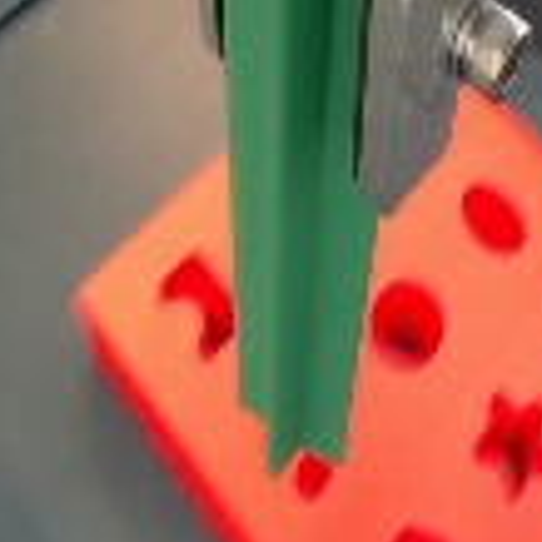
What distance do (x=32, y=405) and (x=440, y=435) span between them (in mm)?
215

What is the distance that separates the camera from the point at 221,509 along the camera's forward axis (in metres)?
0.355

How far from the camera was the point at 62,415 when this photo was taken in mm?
418

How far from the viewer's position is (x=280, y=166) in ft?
0.489

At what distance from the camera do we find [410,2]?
108 millimetres

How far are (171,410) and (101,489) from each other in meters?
0.066

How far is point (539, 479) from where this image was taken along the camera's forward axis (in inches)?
13.76

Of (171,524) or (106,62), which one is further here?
(106,62)

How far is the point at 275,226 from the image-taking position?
0.524ft

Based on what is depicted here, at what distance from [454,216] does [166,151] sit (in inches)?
7.25

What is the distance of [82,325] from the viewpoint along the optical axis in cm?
43.9

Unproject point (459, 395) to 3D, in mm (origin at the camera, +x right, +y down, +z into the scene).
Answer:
(89, 44, 365)

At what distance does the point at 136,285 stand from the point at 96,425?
6.6cm

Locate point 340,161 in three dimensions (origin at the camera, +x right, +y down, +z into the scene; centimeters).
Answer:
(1.4, -1.6, 15.3)

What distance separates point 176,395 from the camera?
367mm

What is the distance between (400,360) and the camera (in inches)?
16.48

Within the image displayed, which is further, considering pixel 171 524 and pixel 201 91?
pixel 201 91

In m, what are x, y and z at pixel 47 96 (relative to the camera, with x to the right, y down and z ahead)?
(-0.145, -0.085, 0.504)

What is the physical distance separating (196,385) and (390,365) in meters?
0.092
